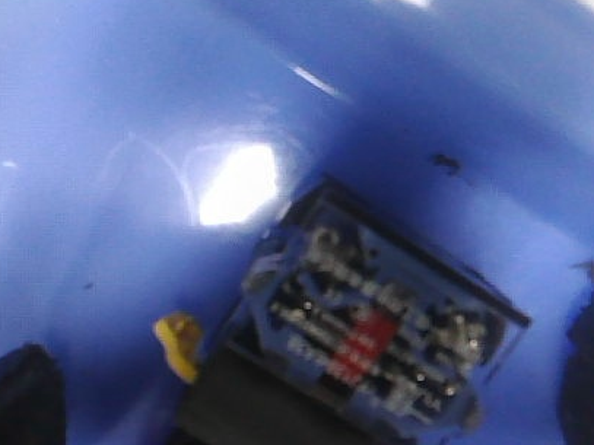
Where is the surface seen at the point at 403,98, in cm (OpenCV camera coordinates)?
(1.7, -1.9, 11.2)

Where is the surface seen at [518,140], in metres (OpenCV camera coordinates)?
(0.033, -0.012, 0.105)

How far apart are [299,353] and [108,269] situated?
45 mm

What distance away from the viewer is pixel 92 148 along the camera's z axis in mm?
123

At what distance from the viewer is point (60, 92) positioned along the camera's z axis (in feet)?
0.40

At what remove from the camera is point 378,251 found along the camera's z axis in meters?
0.10

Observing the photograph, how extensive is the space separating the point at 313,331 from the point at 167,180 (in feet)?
0.14

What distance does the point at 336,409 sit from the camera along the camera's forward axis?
9.9 cm

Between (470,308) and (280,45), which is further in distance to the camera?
(280,45)

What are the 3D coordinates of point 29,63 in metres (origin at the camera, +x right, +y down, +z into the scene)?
(-0.044, -0.026, 0.121)

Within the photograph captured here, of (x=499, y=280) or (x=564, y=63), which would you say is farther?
(x=499, y=280)

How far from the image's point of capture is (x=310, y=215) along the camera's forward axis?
0.313 feet

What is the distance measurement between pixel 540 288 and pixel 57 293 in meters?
0.09

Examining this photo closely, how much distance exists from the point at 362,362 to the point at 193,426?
0.084ft

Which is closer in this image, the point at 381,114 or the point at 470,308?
the point at 470,308

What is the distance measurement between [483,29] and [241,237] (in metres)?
0.05

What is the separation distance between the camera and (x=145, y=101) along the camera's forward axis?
0.395 ft

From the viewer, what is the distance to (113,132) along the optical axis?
12.2cm

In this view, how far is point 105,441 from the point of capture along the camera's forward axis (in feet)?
0.43

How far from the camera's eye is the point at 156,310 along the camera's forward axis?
0.13 metres
